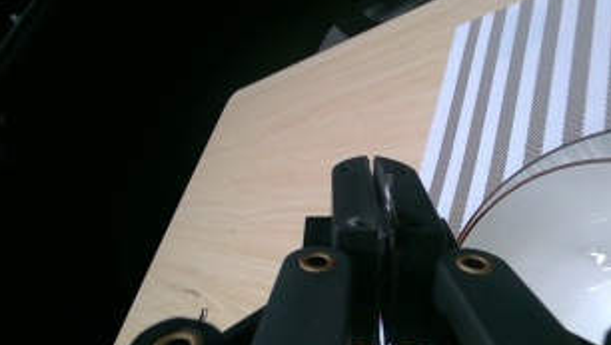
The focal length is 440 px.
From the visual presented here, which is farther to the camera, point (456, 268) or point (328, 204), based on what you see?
point (328, 204)

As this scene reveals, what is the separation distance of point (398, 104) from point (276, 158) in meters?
0.19

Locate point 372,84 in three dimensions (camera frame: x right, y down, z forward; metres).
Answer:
(0.070, -0.091, 0.447)

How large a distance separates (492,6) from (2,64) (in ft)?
3.68

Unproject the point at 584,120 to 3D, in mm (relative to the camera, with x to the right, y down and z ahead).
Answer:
(164, -31, 247)

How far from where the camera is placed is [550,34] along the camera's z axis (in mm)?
296

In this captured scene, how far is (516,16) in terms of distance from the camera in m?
0.33

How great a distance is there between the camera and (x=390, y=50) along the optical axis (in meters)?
0.45

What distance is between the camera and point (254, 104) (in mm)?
678

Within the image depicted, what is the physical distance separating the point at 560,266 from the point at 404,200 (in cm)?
12.4

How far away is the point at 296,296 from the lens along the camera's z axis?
6.4cm

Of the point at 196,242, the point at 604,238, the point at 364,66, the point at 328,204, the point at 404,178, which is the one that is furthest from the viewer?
the point at 196,242

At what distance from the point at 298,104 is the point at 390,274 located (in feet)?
1.60

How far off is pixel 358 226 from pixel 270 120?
53.0 cm

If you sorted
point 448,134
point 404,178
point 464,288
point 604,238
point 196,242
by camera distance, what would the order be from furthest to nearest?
point 196,242 > point 448,134 > point 604,238 > point 404,178 > point 464,288

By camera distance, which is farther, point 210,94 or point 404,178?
point 210,94

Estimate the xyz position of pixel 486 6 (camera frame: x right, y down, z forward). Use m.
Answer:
(0.157, -0.144, 0.364)

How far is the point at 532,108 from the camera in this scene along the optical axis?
27.9 cm

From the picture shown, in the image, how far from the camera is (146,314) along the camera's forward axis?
1.995 ft

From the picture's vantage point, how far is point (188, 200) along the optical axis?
695 mm

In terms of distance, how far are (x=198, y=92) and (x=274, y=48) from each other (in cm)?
35.2

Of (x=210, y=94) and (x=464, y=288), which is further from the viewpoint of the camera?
(x=210, y=94)

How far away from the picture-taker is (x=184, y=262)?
593 millimetres
